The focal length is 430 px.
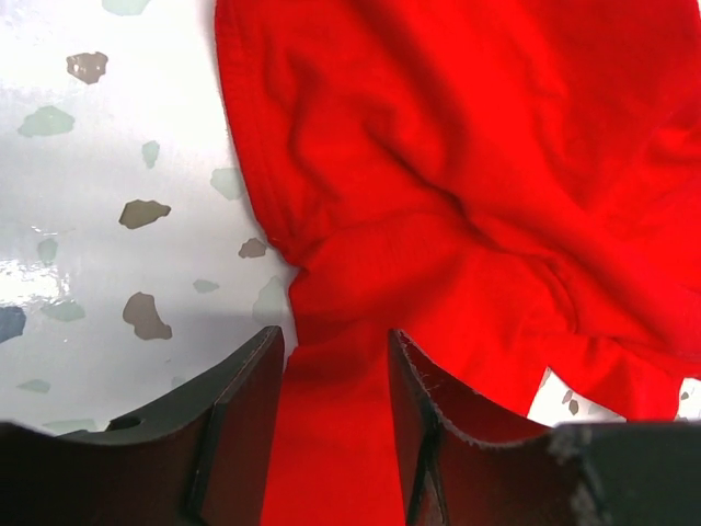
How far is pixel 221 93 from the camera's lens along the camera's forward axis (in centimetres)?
14.1

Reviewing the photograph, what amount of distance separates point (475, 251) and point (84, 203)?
156mm

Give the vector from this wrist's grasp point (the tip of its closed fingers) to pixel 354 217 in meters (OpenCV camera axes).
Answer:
(0.007, -0.043, 0.017)

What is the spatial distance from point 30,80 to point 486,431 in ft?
0.477

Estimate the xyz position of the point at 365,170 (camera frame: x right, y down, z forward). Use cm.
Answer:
(0.3, -3.7, 16.3)

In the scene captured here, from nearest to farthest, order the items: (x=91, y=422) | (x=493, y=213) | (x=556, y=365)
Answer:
(x=91, y=422)
(x=493, y=213)
(x=556, y=365)

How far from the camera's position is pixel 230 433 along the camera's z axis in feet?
0.271

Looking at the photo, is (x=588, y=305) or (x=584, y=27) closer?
(x=584, y=27)

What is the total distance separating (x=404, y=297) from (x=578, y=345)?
5.47 inches

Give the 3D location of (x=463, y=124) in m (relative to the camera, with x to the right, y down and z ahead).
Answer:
(0.038, -0.050, 0.151)

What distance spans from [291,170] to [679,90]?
0.165 m

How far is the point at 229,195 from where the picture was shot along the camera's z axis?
0.490 ft

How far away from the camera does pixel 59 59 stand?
4.73 inches

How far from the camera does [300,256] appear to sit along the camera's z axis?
6.36 inches

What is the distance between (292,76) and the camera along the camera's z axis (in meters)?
0.144

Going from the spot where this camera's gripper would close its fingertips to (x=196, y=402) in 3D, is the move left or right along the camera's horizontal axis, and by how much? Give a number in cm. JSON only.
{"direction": "left", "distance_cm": 2.3}

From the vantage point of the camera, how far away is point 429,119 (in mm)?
155

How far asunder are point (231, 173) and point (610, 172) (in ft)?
0.620

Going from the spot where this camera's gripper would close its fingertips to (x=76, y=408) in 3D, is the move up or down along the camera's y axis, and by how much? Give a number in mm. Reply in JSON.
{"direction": "down", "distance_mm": 23}

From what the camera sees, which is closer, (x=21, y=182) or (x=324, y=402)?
(x=21, y=182)

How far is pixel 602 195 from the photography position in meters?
0.229

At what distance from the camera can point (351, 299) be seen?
17.5 centimetres

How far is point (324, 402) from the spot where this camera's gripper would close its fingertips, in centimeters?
4.7

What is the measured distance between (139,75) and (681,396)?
430mm

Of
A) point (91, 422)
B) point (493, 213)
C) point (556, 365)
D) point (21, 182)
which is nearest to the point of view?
point (21, 182)

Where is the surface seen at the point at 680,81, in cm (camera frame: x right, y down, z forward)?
(13.2, -7.6, 17.3)
